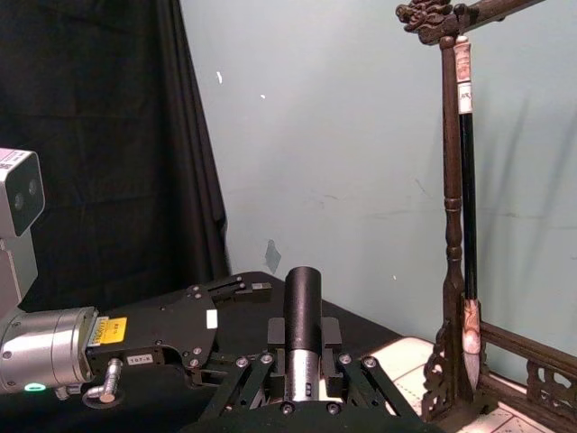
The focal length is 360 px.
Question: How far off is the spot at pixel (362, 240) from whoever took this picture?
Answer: 53.1 centimeters

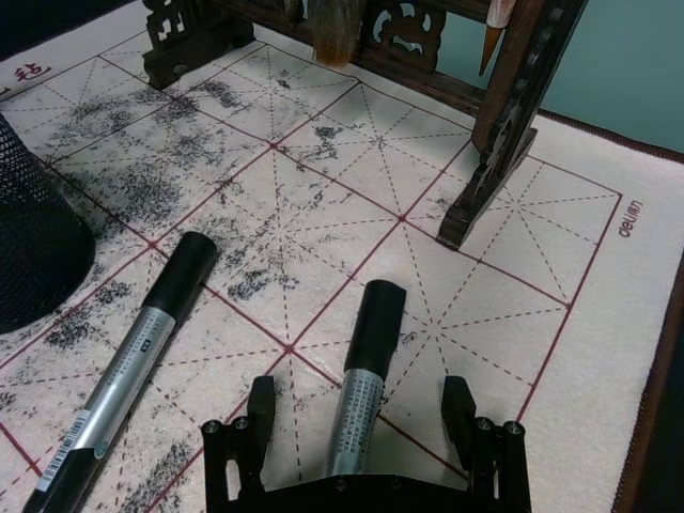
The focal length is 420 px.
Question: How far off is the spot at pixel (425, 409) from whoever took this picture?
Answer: 18.4 centimeters

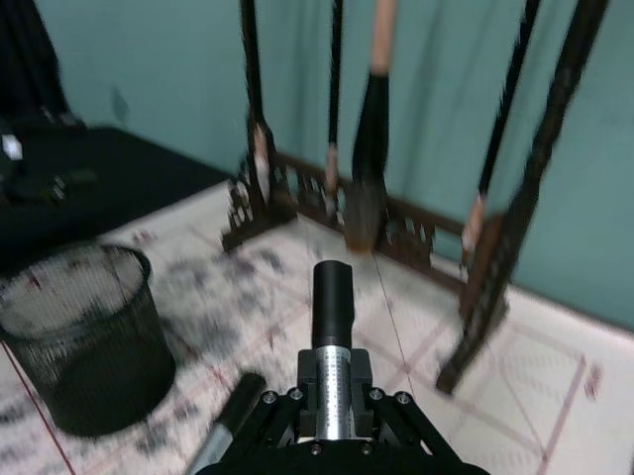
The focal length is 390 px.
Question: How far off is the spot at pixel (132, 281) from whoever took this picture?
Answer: 27.7 centimeters

